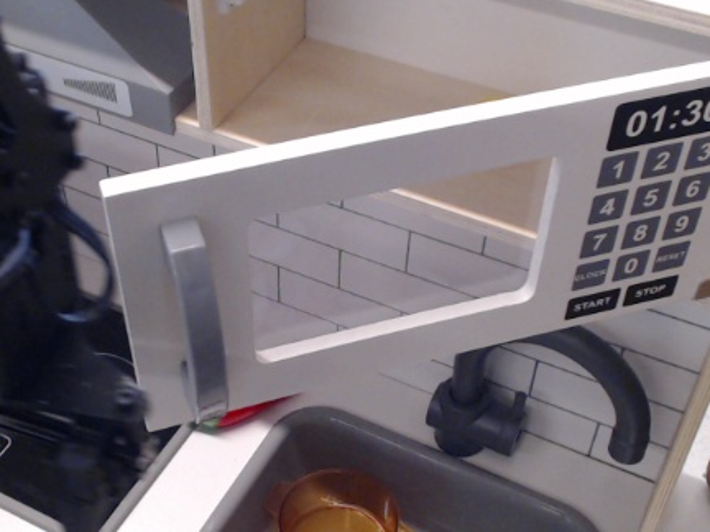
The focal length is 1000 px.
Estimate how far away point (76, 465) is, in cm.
27.9
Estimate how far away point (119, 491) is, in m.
0.326
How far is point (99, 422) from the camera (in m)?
0.282
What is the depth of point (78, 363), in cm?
28.3
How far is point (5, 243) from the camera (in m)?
0.251
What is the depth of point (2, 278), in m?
0.247
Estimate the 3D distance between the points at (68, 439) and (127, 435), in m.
0.019
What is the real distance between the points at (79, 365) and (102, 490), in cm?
3.7
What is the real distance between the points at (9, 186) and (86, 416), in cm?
7.0
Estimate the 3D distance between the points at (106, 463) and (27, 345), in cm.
4.0
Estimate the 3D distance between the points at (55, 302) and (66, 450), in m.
0.043
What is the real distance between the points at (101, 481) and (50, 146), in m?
0.097
